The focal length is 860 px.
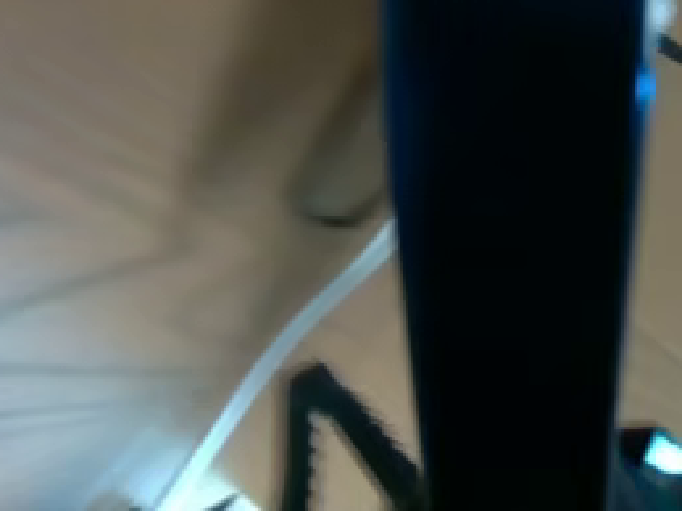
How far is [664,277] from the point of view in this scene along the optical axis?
2.915 feet

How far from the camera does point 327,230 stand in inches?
20.01

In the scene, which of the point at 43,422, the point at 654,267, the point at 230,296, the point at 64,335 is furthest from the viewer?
the point at 654,267

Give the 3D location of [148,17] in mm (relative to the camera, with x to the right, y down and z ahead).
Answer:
(-47, -60, 226)

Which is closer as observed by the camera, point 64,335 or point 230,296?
point 64,335

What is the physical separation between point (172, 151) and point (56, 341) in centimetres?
8.5

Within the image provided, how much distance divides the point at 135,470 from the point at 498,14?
0.539m

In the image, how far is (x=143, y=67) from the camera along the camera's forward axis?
0.240 m

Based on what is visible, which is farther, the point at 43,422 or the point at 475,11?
the point at 43,422

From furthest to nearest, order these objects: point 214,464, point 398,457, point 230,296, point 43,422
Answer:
point 214,464 > point 230,296 > point 43,422 > point 398,457

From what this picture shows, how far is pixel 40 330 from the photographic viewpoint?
0.311 m

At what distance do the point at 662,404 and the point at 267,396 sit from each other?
43.1 cm

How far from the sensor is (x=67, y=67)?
21.7 centimetres

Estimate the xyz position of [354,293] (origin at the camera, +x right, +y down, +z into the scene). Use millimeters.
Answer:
(14, 29, 692)

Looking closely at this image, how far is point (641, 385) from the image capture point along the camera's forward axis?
890mm

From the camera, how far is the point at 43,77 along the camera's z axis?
214 mm

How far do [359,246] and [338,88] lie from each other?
0.785ft

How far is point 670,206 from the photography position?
889 mm

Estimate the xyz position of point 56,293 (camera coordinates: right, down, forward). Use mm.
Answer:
(-87, 11, 300)

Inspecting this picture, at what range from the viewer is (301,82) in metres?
0.330

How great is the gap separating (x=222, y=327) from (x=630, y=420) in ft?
1.874

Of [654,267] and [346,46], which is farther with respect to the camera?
[654,267]

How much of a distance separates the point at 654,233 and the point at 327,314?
0.419 meters
